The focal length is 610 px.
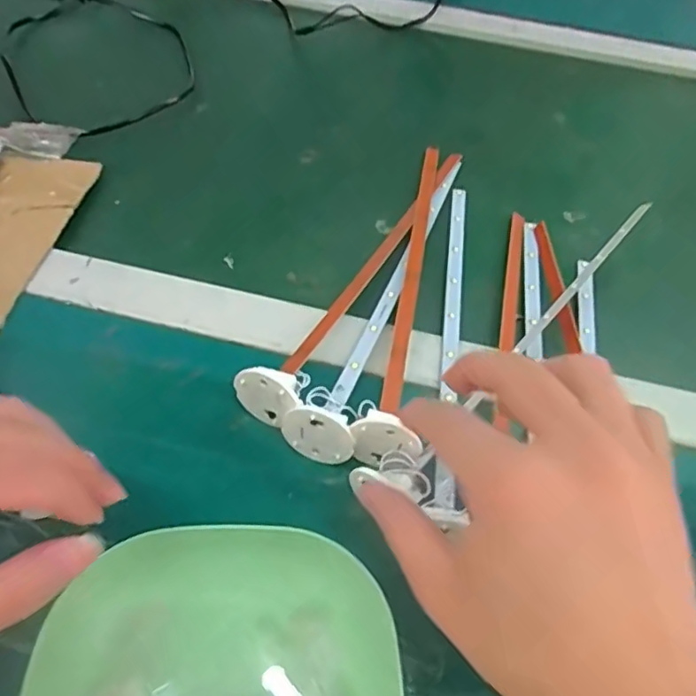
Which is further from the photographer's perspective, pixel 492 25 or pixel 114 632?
pixel 492 25

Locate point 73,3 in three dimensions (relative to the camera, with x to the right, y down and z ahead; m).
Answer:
(-0.273, -0.344, 0.609)

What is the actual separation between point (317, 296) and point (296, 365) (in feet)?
0.275

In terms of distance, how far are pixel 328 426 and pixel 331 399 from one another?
0.027 meters

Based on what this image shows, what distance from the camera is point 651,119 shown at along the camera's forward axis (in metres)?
0.547

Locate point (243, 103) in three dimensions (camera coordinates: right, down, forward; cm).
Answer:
(-9.0, -21.0, 52.4)

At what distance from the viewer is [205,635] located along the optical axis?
265 mm

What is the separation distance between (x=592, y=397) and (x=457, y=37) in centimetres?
54.6

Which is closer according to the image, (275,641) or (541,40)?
(275,641)

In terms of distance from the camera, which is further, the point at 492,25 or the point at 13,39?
the point at 492,25

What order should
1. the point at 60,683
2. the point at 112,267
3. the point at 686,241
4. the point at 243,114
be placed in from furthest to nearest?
the point at 243,114 > the point at 686,241 > the point at 112,267 > the point at 60,683

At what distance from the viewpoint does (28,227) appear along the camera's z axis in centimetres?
40.7

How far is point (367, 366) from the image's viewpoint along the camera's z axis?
350 mm

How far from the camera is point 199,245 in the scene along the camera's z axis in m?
0.437

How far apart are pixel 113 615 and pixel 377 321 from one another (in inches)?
8.18

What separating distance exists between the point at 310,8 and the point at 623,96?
0.333 meters

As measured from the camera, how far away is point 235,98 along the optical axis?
0.526 m

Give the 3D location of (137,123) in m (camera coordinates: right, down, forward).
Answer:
(-0.169, -0.180, 0.490)

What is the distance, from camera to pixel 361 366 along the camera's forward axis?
34.5cm

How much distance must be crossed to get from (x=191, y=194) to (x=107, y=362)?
0.553ft

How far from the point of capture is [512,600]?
179 millimetres

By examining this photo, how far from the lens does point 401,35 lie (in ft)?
2.052

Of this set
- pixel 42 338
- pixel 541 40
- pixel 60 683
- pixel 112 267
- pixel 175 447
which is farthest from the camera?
pixel 541 40
